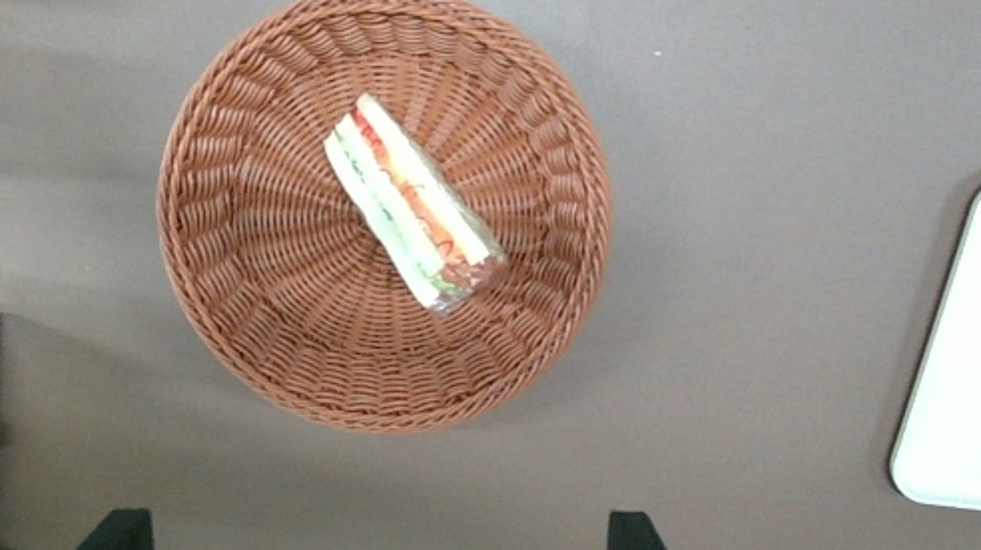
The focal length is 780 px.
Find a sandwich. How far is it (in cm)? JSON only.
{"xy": [413, 204], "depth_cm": 45.3}
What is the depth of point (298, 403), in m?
0.53
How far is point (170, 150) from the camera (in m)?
0.49
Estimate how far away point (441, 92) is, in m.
0.52
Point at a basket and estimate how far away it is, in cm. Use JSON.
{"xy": [270, 285], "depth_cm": 55.3}
